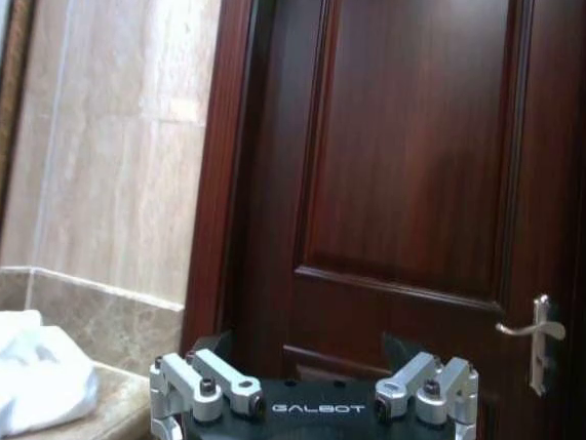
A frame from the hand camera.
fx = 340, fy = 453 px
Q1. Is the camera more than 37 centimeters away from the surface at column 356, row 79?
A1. Yep

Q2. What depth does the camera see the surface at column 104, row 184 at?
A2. 74.9 centimeters

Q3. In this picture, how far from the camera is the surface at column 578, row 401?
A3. 60.7 centimeters

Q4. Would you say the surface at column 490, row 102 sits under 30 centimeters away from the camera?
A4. Nope

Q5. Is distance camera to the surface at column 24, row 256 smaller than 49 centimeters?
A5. Nope

